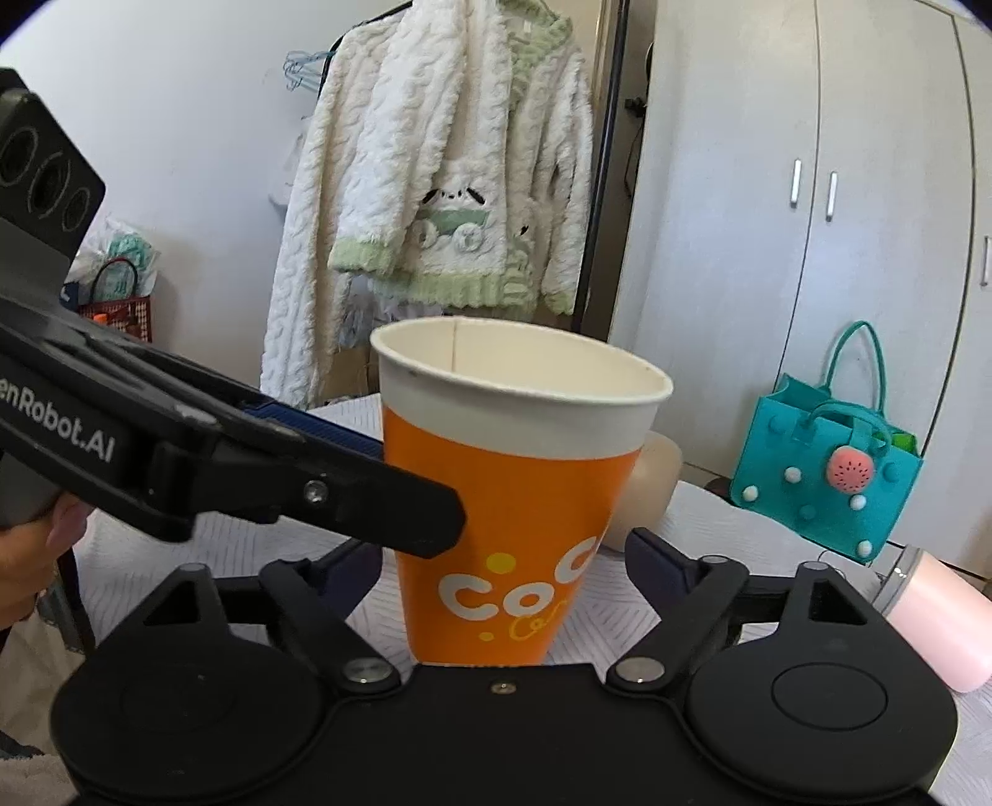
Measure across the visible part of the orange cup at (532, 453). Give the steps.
Real size ≈ 11.0 cm
Opposite edges: (517, 322), (553, 636)
Size in pixels = √((553 - 517)² + (636 - 322)²) = 316 px
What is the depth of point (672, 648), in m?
0.060
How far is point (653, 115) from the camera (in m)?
0.716
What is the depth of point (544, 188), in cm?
78.5
